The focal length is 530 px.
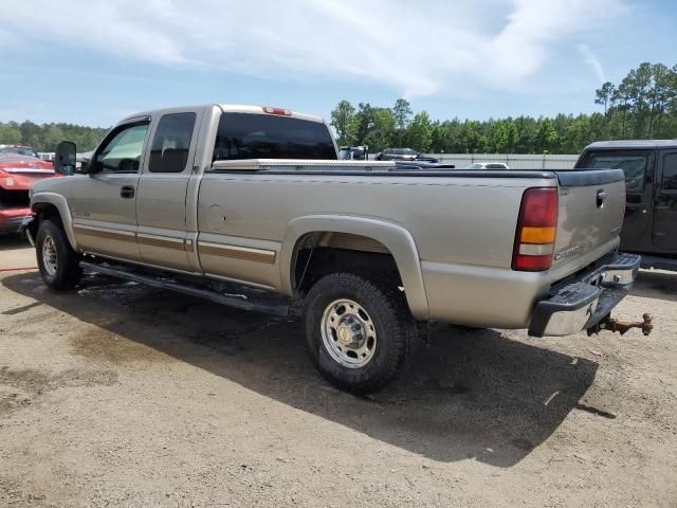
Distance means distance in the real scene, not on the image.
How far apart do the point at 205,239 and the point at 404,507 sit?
264cm

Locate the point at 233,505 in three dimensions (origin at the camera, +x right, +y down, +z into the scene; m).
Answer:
(-0.50, 1.20, 2.55)

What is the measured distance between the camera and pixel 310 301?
12.6 feet

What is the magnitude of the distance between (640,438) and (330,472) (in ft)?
6.19

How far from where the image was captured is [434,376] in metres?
4.11

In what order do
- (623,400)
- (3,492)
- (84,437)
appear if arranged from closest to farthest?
(3,492)
(84,437)
(623,400)

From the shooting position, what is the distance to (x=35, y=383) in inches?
152

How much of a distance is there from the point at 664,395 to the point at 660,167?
429 cm

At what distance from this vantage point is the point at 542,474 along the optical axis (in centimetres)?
283

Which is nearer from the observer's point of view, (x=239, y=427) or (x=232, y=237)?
(x=239, y=427)

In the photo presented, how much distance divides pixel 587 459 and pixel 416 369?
4.87ft

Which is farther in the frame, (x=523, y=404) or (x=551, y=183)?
(x=523, y=404)

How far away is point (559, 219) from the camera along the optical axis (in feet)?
9.79

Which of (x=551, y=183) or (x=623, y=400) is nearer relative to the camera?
(x=551, y=183)

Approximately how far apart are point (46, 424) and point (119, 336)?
5.52ft

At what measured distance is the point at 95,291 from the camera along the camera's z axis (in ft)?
21.3

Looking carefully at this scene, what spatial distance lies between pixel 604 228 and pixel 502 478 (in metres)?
2.02

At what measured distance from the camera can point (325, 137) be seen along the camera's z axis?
5.67 m

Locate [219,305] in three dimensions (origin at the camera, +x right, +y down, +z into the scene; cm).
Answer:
(-134, 58, 602)

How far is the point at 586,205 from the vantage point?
3373 mm

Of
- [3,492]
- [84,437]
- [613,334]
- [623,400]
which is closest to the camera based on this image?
[3,492]

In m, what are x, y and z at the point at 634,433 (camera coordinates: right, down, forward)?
(1.80, 1.09, 3.26)

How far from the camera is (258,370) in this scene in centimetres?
417
